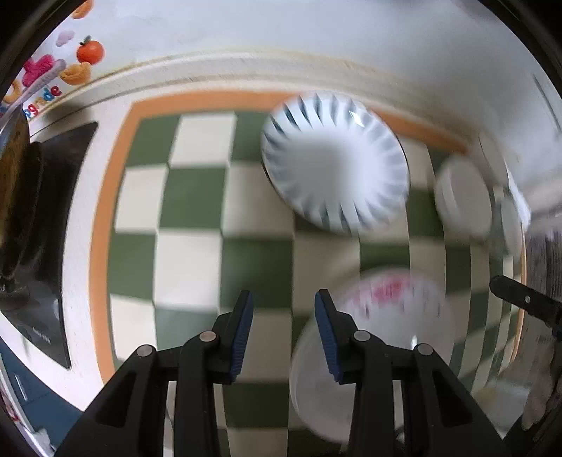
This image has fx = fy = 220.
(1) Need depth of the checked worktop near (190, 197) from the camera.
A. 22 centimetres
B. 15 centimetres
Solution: A
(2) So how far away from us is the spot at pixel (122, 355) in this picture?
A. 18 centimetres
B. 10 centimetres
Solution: A
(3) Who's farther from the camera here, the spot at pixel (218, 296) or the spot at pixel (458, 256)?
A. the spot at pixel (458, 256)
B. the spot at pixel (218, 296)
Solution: A
